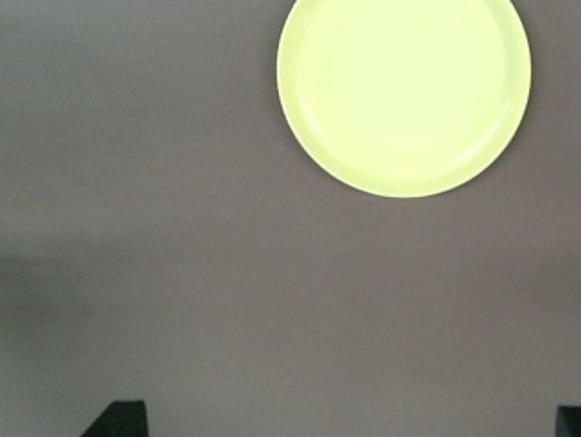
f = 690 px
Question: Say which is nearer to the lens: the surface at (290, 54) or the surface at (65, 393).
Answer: surface at (290, 54)

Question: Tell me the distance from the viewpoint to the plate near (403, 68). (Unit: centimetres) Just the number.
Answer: 50.5

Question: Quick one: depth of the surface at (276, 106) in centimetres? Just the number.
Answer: 53.7

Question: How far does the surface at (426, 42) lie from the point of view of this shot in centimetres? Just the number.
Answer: 49.6

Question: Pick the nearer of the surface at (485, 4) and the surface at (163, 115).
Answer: surface at (485, 4)

